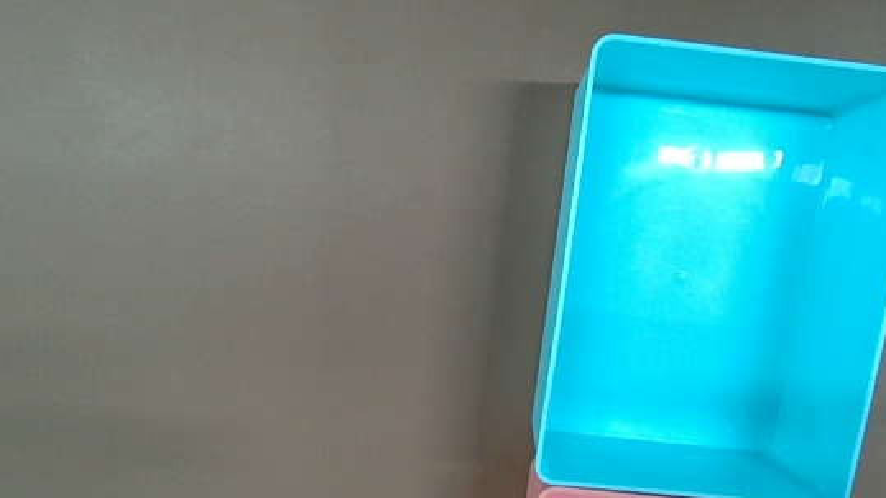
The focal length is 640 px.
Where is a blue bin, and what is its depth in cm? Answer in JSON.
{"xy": [740, 183], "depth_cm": 53.9}
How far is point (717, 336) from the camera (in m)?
0.560
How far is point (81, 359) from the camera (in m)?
0.561
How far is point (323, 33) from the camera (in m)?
0.515
